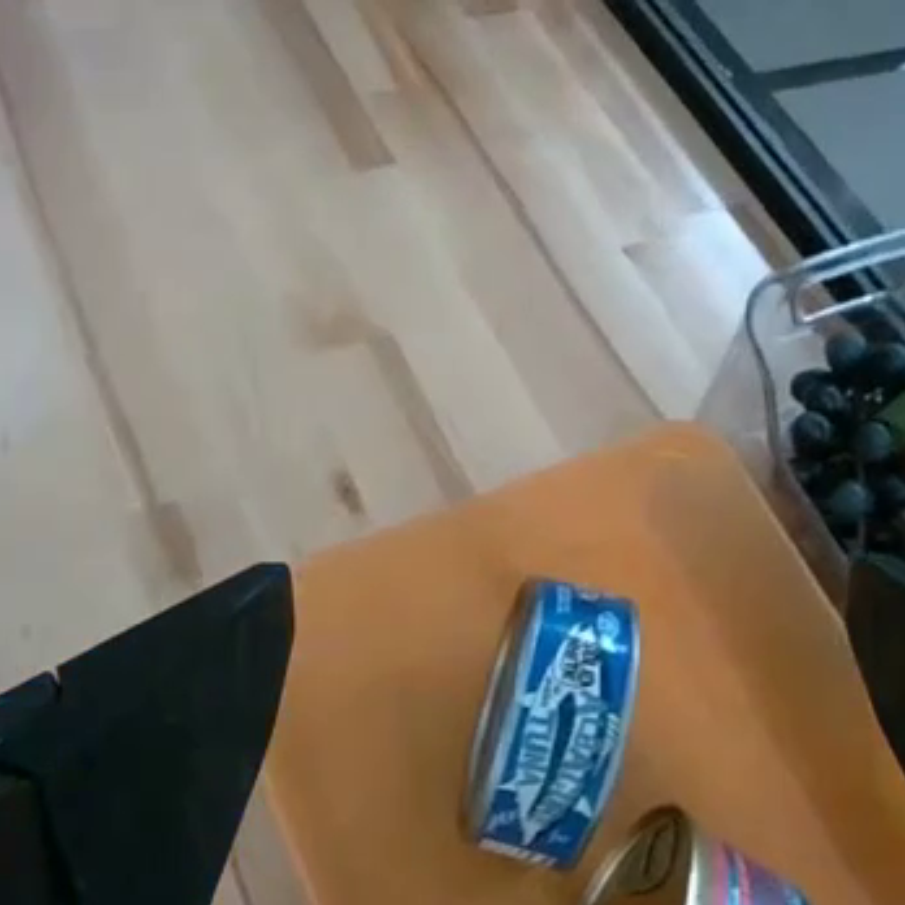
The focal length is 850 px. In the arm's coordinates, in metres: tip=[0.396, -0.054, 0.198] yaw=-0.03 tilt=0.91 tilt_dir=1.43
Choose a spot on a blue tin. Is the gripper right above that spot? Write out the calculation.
Blue tin: at (547, 755)
Where the gripper would land: (474, 795)
Offset right in the picture ≈ 0.017 m
Offset up in the picture ≈ 0.008 m
Picture right, in the arm's axes = (cos(yaw), sin(yaw)) = (cos(-0.03), sin(-0.03)) = (1.000, -0.030)
Picture up, in the arm's axes = (-sin(yaw), cos(yaw)) = (0.030, 1.000)
Move = offset right · picture right + offset up · picture up = 0.017 · (1.000, -0.030) + 0.008 · (0.030, 1.000) = (0.017, 0.007) m
Target = tip + move = (0.396, -0.054) + (0.017, 0.007) = (0.413, -0.047) m
Length of the move = √(0.017² + 0.007²) = 0.018 m
Lined up (within 0.02 m)? 0.018 < 0.02, so yes
